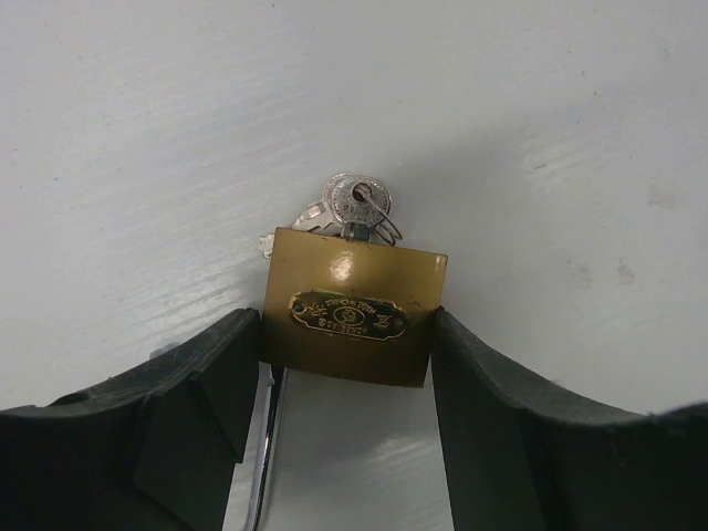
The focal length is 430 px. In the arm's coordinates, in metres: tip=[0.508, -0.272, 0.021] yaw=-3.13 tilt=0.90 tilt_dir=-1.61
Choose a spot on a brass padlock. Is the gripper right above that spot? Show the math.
Brass padlock: pixel (350, 306)
Spot straight below the gripper: (345, 316)
Offset right in the image ~ 0.001 m
Offset up in the image ~ 0.004 m
Image right, in the arm's axes = (cos(yaw), sin(yaw)) = (cos(-3.13), sin(-3.13)) = (-1.000, -0.012)
Image up, in the arm's axes = (-sin(yaw), cos(yaw)) = (0.012, -1.000)
Move = offset right * image right + offset up * image up = 0.001 * (-1.000, -0.012) + 0.004 * (0.012, -1.000) = (-0.001, -0.004) m
New position = tip + move = (0.508, -0.272) + (-0.001, -0.004) = (0.507, -0.276) m
Length of the move = sqrt((-0.001)**2 + (-0.004)**2) = 0.004 m
Lined up (within 0.02 m)? 0.004 < 0.02, so yes
